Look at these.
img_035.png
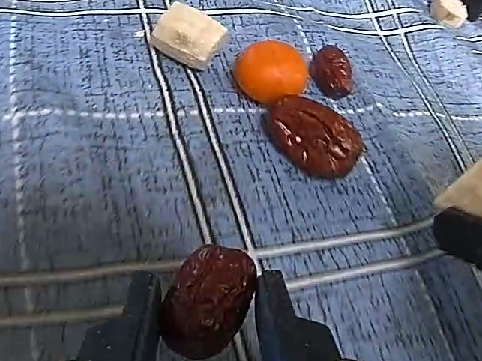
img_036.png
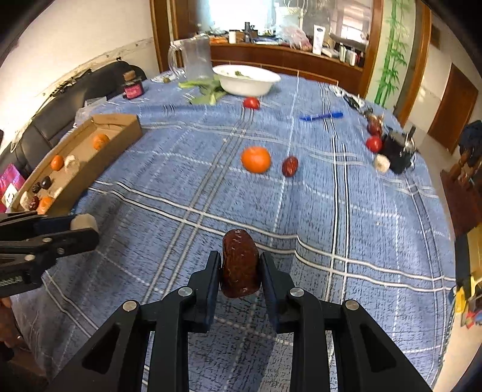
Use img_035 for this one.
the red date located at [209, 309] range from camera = 4.3 inches
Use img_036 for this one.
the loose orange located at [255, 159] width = 1.4 inches
